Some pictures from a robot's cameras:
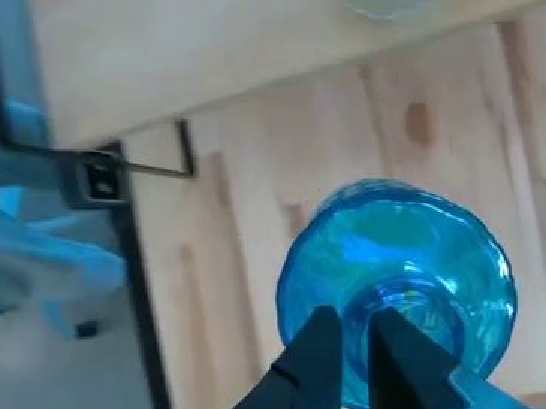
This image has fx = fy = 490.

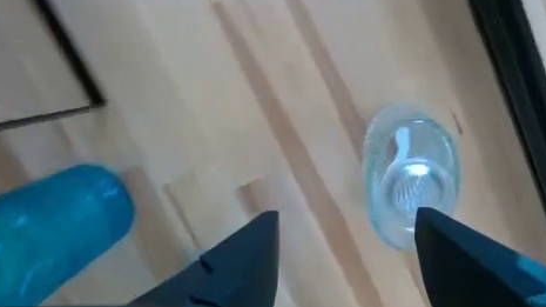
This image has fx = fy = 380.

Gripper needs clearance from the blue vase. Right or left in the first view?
left
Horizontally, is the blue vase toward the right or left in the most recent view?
left
